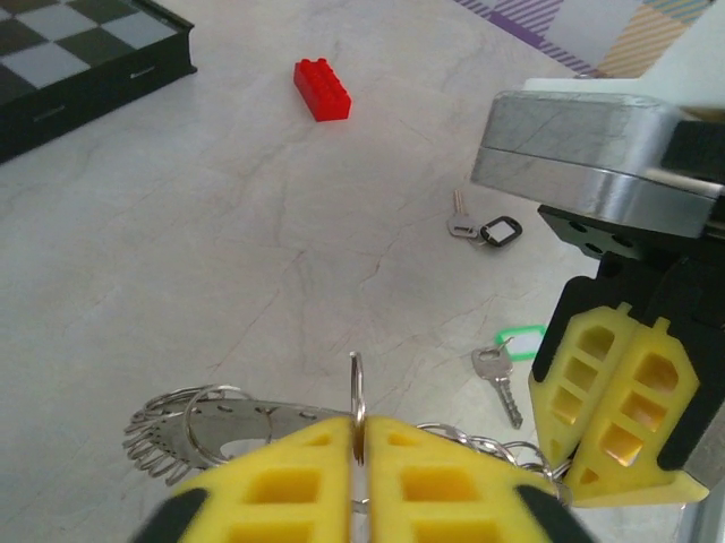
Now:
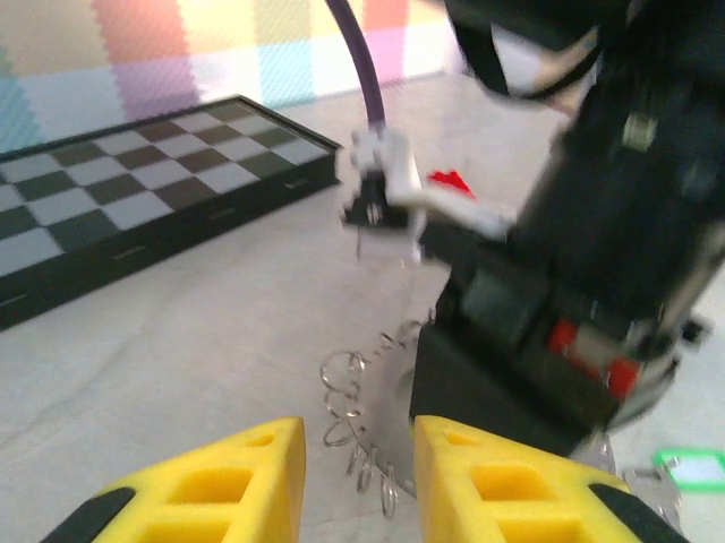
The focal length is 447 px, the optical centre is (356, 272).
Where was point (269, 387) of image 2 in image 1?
[140, 316]
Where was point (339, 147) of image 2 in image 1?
[190, 26]
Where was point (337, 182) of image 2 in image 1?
[194, 70]
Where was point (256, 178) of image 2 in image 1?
[86, 65]
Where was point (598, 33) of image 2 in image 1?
moved
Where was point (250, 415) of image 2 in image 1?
[124, 348]
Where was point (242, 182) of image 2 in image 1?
[68, 72]
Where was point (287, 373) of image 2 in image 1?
[159, 299]
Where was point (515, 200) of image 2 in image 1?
[387, 93]
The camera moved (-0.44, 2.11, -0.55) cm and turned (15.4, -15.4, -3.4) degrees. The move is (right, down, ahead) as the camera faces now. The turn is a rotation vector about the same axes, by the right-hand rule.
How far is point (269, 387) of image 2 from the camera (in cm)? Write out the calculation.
Match in image 1: (140, 316)
Lens distortion: small
Without the rotation = (140, 316) rotated by (-15.4, 15.4, 3.4) degrees = (261, 425)
Parallax in y = 425 − 387 = 38 px
Pixels from centre = 425 − 272 = 153 px
Depth = (focal length × move down − pixels from centre × move ahead) ÷ parallax = (447 × 2.11 − 153 × (-0.55)) ÷ 38 = (943.17 − (-84.15)) ÷ 38 = 1027.32 ÷ 38 = 27.0 cm
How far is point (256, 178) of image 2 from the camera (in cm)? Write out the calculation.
Match in image 1: (86, 65)
Lens distortion: small
Without the rotation = (86, 65) rotated by (-15.4, 15.4, 3.4) degrees = (251, 202)
Parallax in y = 202 − 178 = 24 px
Pixels from centre = 202 − 272 = -70 px
Depth = (focal length × move down − pixels from centre × move ahead) ÷ parallax = (447 × 2.11 − (-70) × (-0.55)) ÷ 24 = (943.17 − 38.5) ÷ 24 = 904.67 ÷ 24 = 37.7 cm
